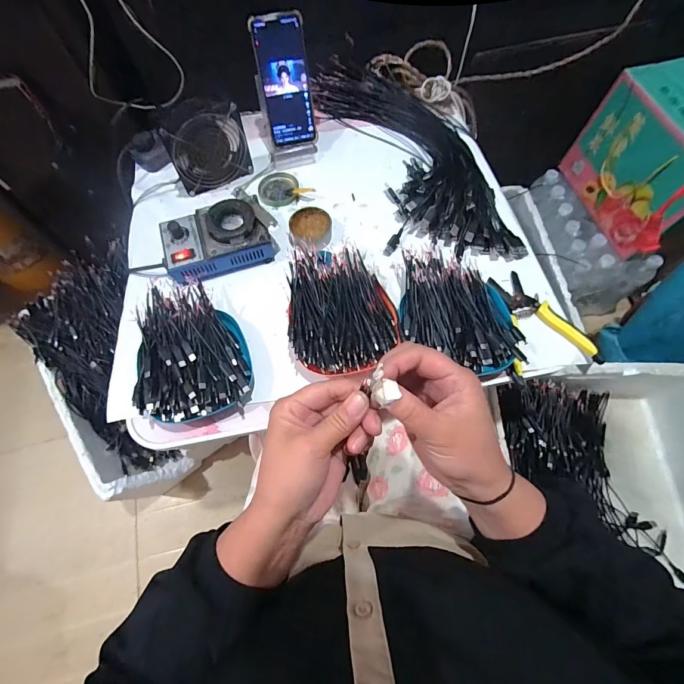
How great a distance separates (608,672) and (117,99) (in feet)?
2.787

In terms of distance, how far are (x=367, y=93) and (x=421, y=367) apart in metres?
0.611

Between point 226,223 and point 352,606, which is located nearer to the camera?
point 352,606

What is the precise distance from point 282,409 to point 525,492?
0.650 feet

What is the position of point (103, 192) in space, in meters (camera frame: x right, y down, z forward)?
(-0.494, -0.307, 0.704)

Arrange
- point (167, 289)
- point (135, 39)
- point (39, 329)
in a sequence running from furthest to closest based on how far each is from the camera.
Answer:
point (39, 329)
point (135, 39)
point (167, 289)

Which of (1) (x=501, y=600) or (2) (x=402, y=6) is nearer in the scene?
(1) (x=501, y=600)

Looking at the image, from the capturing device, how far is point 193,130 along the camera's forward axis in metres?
0.503

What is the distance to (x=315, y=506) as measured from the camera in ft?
0.836

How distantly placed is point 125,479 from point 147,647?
0.555m

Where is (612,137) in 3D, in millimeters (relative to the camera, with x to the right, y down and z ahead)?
(600, -454, 814)

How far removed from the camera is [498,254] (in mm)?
525

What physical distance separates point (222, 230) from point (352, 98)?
382 mm

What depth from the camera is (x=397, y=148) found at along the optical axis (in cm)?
61.5

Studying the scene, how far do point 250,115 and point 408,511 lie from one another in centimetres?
72.7

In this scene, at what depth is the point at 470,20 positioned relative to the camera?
586 mm

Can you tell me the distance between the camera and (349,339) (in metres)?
0.411

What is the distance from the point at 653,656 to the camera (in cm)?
22.0

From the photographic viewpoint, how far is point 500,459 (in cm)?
25.7

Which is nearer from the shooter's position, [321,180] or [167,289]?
[167,289]

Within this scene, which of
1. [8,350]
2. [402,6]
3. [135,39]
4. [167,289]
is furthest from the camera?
[8,350]

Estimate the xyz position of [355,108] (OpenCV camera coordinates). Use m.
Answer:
(0.023, -0.427, 0.651)

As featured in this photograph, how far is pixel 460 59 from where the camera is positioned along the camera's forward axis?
631 mm
